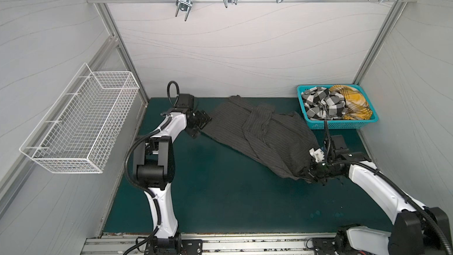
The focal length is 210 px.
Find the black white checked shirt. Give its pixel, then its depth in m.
(320, 103), 1.119 m
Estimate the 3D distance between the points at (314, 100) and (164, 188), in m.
0.875
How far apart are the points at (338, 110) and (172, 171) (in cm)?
83.7
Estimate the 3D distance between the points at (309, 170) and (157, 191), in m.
0.492
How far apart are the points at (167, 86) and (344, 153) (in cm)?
72.3
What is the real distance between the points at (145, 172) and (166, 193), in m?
0.085
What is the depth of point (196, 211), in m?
0.837
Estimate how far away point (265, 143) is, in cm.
104.0
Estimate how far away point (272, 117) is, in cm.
112.0
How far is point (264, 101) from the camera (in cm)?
124.5
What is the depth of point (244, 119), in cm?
113.9
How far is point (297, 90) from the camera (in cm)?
115.6
